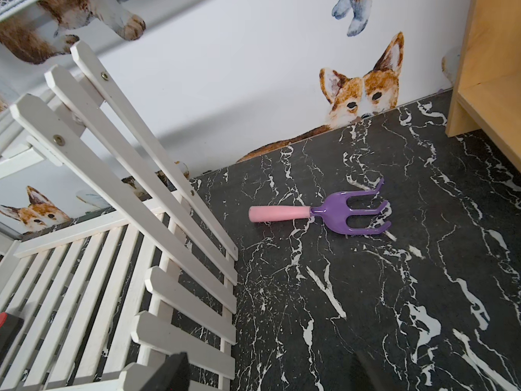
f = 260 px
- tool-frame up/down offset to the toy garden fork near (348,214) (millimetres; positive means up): -77
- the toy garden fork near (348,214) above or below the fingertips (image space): above
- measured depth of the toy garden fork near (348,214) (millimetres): 379
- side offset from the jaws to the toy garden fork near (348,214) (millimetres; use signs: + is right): 111
